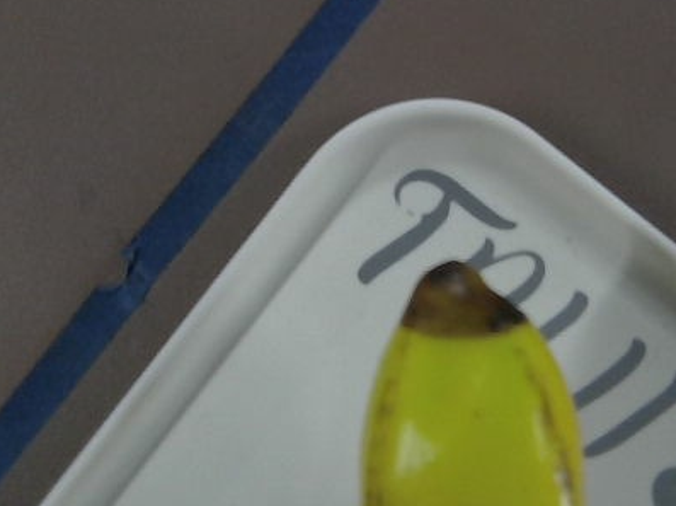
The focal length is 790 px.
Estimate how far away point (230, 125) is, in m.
0.180
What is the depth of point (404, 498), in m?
0.142
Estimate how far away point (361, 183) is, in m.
0.176
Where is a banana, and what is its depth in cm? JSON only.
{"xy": [474, 476], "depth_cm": 14.0}
